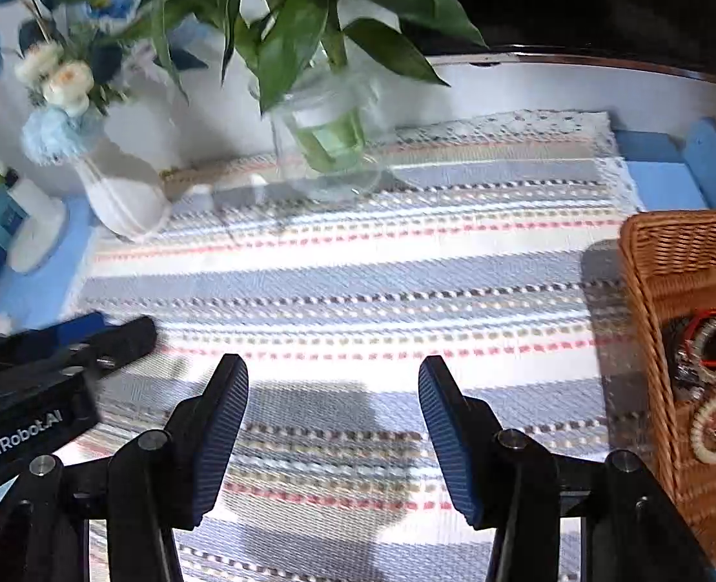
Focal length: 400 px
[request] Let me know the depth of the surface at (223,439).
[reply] Roughly 0.095 m from the viewpoint.
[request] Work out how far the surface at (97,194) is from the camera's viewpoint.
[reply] It's roughly 0.385 m from the lens.
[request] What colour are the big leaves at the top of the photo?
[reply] The leaves are green.
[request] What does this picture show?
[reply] A robot gripper is held over a table covered with a striped woven cloth, with vases of flowers and leaves at the back and a wicker basket of jewellery on the right.
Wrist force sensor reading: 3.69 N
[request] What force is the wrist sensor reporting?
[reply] 3.69 N
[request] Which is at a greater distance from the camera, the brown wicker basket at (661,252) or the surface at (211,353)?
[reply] I think the surface at (211,353).
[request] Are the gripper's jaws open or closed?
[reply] They are open.
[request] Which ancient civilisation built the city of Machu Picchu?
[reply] The Inca
